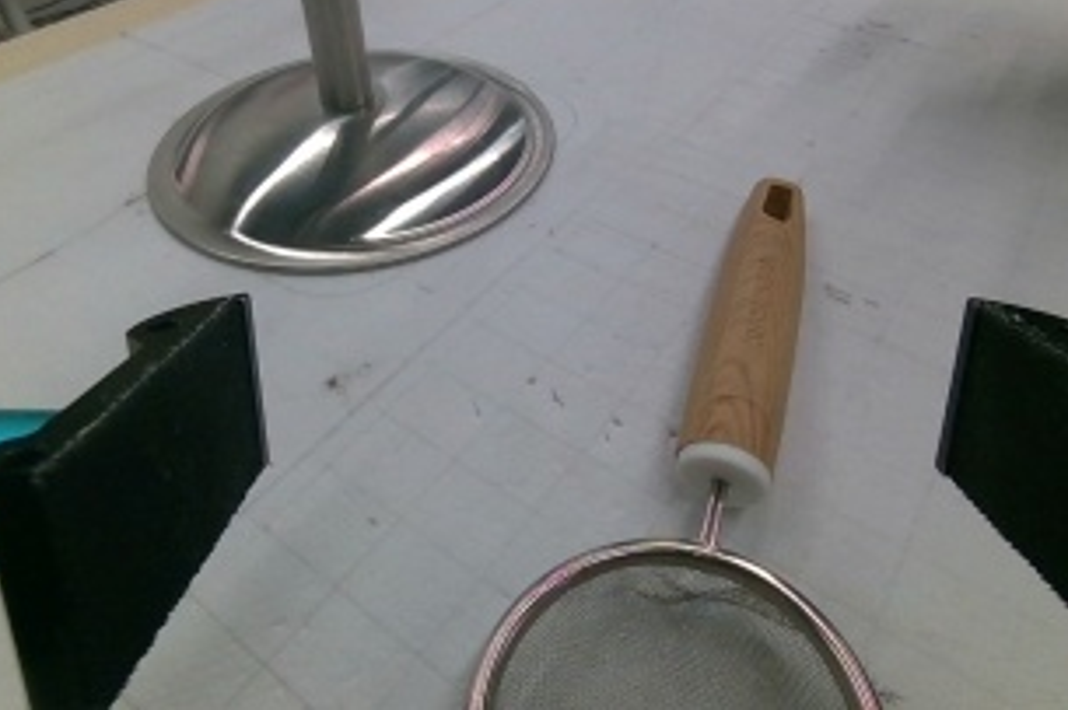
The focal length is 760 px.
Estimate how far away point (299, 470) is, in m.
0.18
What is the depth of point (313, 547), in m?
0.17
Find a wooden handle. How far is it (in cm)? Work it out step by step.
Position in the image: (751, 334)
Opposite edges: (707, 325), (796, 344)
Span in the image = sqrt((796 - 707)^2 + (344 - 325)^2) = 91 px
True span: about 2.2 cm
Depth = focal length * true span / span in the image = 760 * 2.2 / 91 = 18.4 cm
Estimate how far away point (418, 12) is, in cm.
37.9
